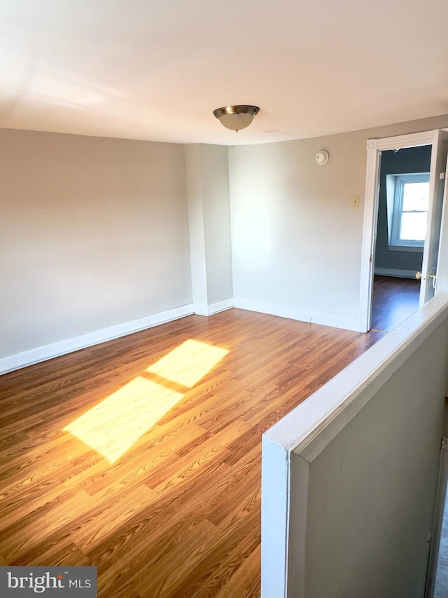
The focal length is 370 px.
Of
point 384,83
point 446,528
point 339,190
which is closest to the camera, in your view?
point 384,83

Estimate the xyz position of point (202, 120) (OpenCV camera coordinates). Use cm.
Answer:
(-18, -151, 316)

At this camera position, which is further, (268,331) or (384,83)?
(268,331)

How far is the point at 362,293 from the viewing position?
4137mm

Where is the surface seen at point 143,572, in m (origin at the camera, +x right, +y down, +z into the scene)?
(-0.34, 1.17, 1.60)

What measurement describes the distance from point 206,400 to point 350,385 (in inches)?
80.6

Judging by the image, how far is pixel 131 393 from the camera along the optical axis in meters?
3.08

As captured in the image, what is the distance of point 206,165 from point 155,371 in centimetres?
271

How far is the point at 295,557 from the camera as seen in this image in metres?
0.87

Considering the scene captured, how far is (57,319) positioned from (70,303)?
206 mm

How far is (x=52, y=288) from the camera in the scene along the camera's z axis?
3689 millimetres

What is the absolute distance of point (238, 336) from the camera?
167 inches

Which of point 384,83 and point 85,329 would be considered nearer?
point 384,83

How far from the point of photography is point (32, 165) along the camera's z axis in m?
3.42

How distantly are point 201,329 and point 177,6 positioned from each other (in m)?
3.54

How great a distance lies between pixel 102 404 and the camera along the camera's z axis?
2.93m

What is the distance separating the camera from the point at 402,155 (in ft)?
22.3

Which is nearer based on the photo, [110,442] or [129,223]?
[110,442]

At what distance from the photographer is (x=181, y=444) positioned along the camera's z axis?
95.7 inches

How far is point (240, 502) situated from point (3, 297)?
273cm

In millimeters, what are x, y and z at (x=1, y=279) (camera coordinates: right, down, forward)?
(-1987, -175, 3340)

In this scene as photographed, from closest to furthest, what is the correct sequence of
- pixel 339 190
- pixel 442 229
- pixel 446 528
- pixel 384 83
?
pixel 384 83 < pixel 442 229 < pixel 446 528 < pixel 339 190

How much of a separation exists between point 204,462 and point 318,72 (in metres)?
2.30
